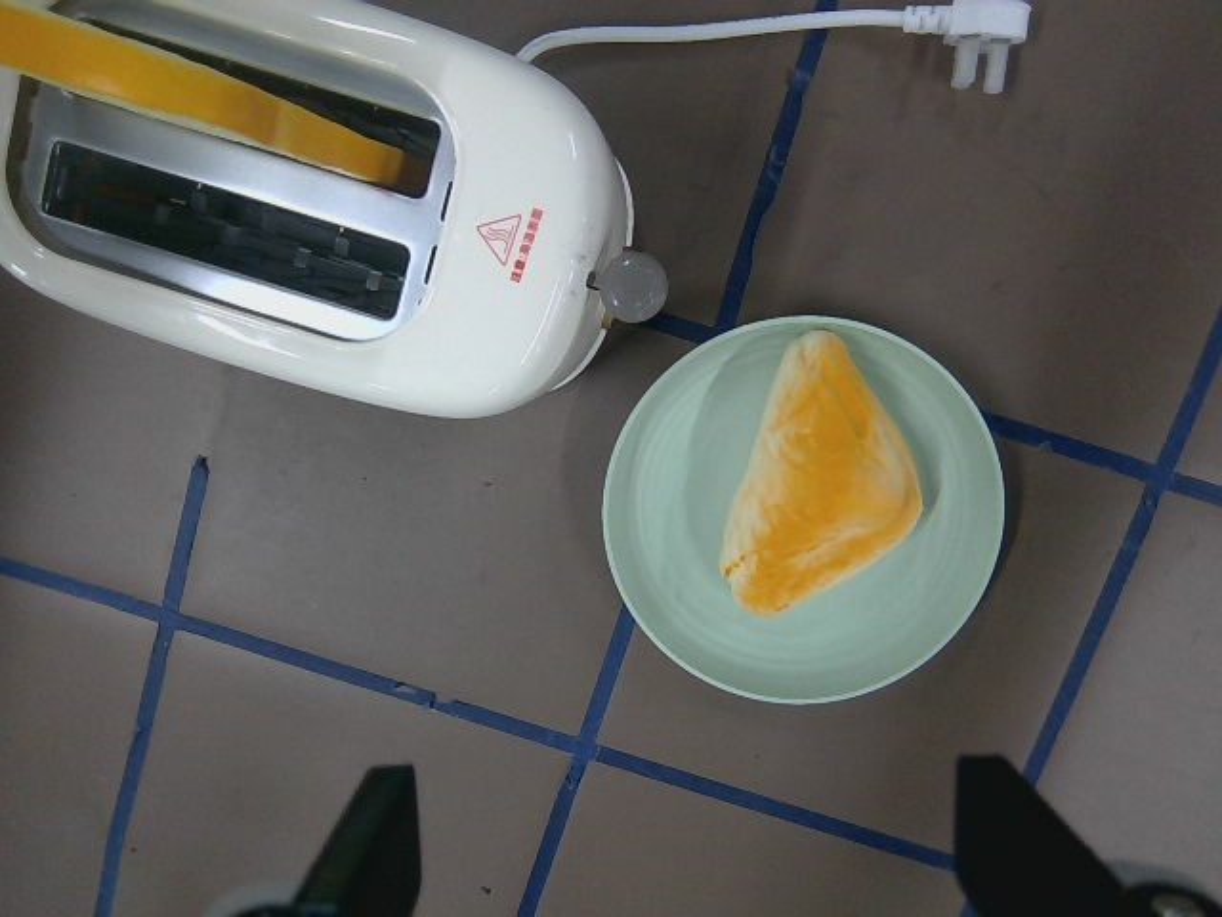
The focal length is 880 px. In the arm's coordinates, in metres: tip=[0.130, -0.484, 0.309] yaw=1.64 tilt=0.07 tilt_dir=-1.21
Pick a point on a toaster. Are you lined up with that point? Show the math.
Toaster: at (443, 295)
Spot straight below the gripper: (676, 505)
Offset right in the image ~ -0.078 m
Offset up in the image ~ 0.099 m
Image right, in the arm's axes = (cos(yaw), sin(yaw)) = (cos(1.64), sin(1.64)) = (-0.069, 0.998)
Image up, in the arm's axes = (-sin(yaw), cos(yaw)) = (-0.998, -0.069)
Move = offset right * image right + offset up * image up = -0.078 * (-0.069, 0.998) + 0.099 * (-0.998, -0.069) = (-0.093, -0.085) m
Goal = tip + move = (0.130, -0.484) + (-0.093, -0.085) = (0.037, -0.569) m
Length of the move = sqrt((-0.093)**2 + (-0.085)**2) = 0.126 m
Lined up (within 0.02 m)? 0.126 >= 0.02, so no
